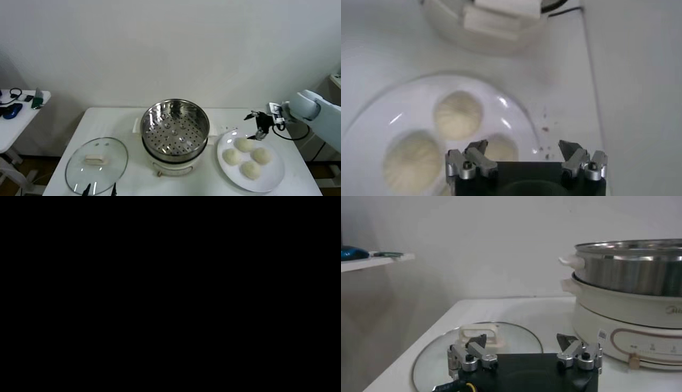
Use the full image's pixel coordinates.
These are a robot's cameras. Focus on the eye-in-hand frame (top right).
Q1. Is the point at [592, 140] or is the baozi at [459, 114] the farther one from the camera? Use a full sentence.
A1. Of the point at [592, 140] and the baozi at [459, 114], the one sitting further away is the point at [592, 140].

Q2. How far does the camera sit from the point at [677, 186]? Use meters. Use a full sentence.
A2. From the viewpoint of this photo, the point at [677, 186] is 0.320 m away.

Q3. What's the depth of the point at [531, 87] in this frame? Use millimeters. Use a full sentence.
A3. The estimated depth of the point at [531, 87] from the camera is 426 mm.

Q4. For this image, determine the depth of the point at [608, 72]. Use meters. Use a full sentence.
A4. The point at [608, 72] appears at a camera distance of 0.467 m.

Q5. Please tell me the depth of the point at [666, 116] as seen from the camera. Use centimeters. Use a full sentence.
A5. The z-distance from the camera to the point at [666, 116] is 33.9 cm.

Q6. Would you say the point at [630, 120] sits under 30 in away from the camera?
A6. yes

